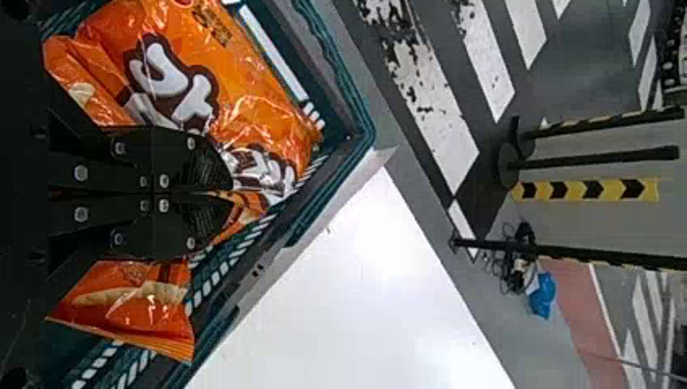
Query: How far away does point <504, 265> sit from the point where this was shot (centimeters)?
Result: 241.5
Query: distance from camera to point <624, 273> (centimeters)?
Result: 467.2
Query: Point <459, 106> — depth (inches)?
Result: 81.9
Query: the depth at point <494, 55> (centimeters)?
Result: 239.7
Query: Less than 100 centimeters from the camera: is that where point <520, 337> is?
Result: no
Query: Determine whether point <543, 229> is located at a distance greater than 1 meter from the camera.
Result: yes
